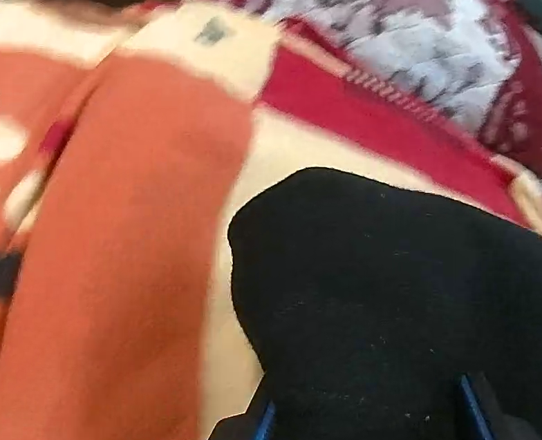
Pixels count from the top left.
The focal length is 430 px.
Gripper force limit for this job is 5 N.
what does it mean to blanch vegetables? Boil briefly, then chill in ice water
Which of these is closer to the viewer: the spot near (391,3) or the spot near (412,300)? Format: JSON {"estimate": "spot near (412,300)"}
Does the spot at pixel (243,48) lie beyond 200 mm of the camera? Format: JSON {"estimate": true}
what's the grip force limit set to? 5 N
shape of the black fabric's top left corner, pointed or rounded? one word Rounded
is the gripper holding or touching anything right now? It looks to be at a piece of black fabric at the bottom of the view.
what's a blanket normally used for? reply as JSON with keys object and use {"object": "blanket", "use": "keeping warm, usually in bed"}
